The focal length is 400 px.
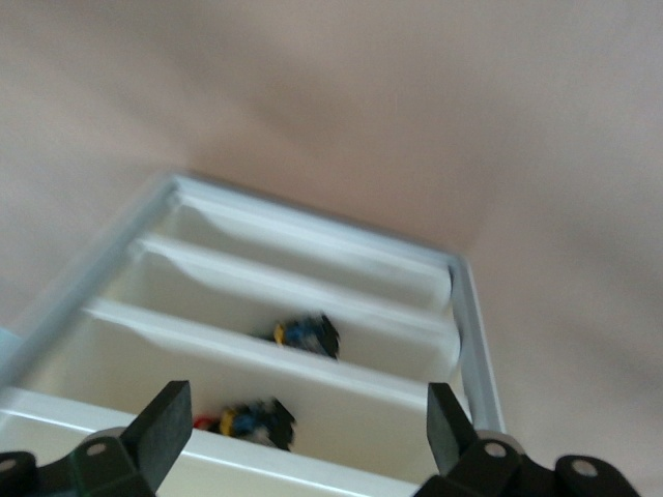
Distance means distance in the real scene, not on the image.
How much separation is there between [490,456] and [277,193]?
29.3cm

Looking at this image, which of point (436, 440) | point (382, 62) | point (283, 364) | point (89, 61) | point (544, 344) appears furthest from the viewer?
point (544, 344)

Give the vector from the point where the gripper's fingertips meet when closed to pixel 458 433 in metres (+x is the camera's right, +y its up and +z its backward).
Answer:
(0.046, 0.010, 0.048)

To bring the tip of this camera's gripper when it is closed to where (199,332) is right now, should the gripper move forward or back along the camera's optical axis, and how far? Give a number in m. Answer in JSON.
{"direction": "forward", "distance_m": 0.084}

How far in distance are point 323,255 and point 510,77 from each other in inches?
7.86

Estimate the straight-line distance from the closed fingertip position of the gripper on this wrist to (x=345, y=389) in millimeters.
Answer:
102

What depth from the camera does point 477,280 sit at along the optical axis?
38.6 cm

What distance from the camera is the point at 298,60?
0.286 meters

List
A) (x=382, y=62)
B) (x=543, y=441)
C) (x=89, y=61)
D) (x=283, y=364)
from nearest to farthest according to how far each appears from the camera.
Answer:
(x=283, y=364)
(x=382, y=62)
(x=89, y=61)
(x=543, y=441)

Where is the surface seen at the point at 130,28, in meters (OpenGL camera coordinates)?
(-0.149, 0.164, -0.290)

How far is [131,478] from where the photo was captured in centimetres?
8.6

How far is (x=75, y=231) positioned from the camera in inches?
16.96

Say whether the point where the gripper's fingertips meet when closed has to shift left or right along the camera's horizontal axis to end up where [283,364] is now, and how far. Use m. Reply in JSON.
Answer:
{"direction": "left", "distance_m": 0.022}

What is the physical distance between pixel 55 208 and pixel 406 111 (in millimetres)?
367

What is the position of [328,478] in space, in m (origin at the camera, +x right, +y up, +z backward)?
(-0.003, -0.115, -0.202)

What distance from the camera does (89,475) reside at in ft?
0.302

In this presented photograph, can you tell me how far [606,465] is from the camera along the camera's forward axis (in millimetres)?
96

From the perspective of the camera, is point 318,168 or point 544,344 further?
point 544,344

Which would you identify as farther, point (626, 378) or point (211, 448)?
point (626, 378)

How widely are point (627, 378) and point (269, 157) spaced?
17.71 inches

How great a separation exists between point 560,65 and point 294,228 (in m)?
0.231

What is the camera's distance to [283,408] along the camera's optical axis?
11.41 inches

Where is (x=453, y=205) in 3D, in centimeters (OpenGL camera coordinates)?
(10.0, 4.0, -34.0)

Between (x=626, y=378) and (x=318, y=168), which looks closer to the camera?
(x=318, y=168)

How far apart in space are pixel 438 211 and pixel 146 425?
284 millimetres

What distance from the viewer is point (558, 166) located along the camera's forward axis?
0.306 m

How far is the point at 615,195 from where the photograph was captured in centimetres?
31.3
